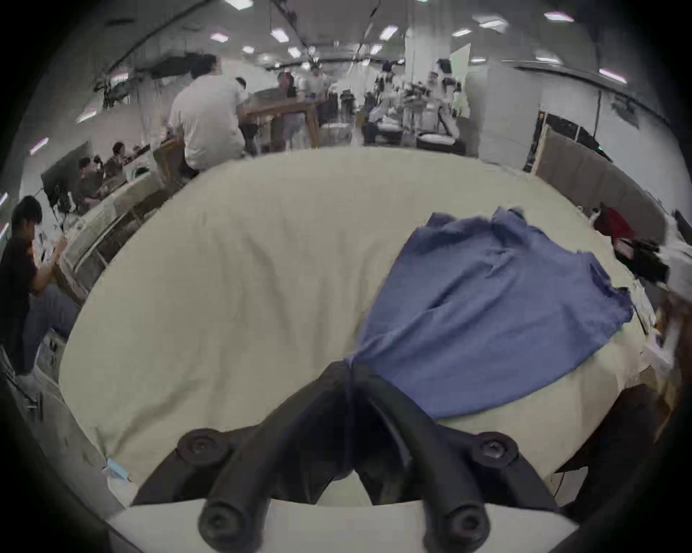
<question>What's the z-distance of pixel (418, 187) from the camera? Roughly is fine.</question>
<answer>50 centimetres.</answer>
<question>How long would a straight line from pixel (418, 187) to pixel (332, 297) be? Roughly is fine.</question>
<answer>42 centimetres.</answer>
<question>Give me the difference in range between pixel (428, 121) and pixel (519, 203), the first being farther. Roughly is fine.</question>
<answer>208 centimetres.</answer>
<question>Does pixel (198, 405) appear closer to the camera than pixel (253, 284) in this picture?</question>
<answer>Yes.</answer>
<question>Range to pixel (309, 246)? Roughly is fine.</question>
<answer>32 centimetres.</answer>
